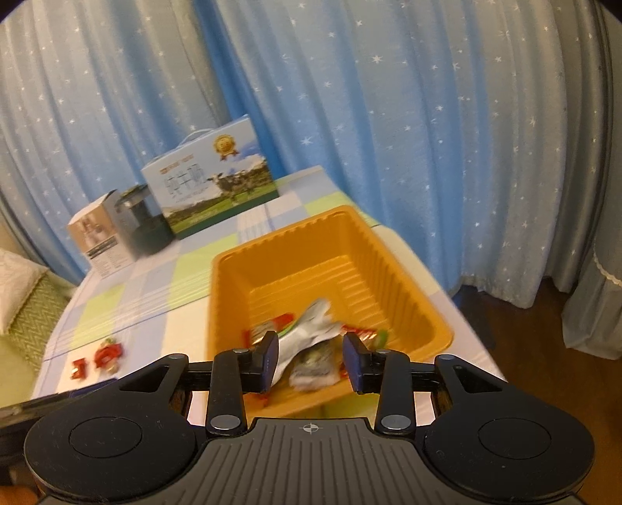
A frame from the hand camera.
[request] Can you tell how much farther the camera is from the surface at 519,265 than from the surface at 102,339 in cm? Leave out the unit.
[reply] 47.8
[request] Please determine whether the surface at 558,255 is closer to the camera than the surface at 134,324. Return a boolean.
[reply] False
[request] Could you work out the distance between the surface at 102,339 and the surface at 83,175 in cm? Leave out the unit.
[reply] 81.9
